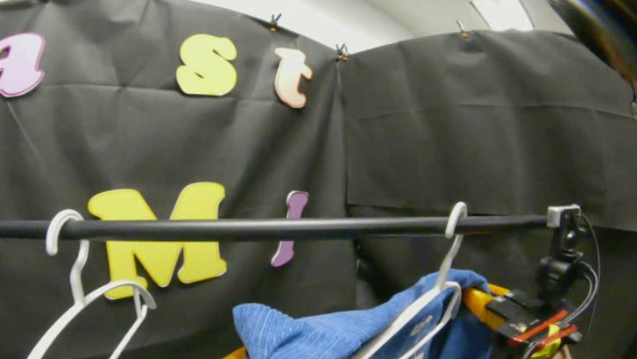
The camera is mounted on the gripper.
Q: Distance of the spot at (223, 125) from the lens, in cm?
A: 66.0 centimetres
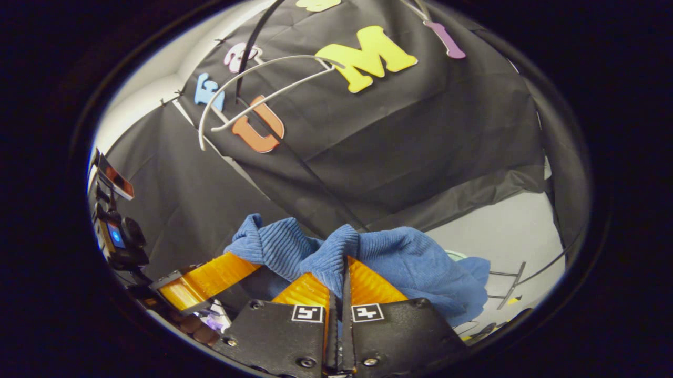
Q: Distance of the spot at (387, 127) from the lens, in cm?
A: 71.7 centimetres
